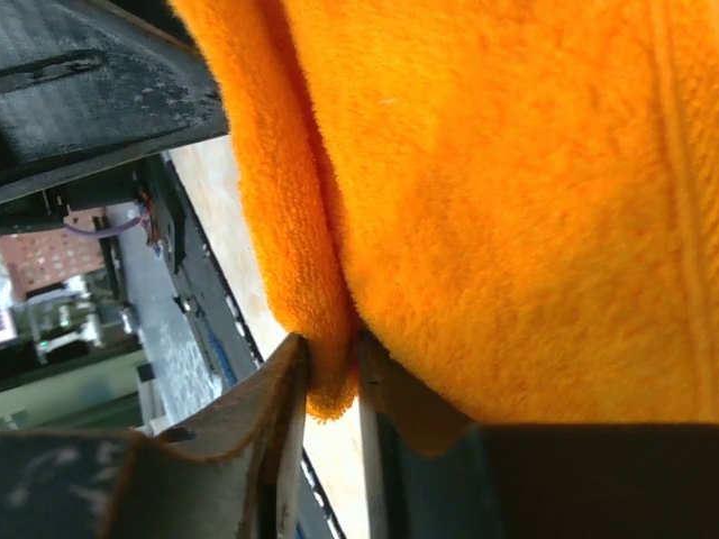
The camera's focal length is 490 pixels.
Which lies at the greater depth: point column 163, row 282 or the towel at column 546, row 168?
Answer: point column 163, row 282
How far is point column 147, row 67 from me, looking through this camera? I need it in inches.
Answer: 4.4 in
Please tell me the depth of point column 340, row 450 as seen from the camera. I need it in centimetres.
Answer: 21.1 cm
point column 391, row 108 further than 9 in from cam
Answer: no
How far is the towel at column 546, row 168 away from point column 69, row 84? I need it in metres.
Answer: 0.107 m
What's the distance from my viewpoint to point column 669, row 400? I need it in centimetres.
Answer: 7.3 cm
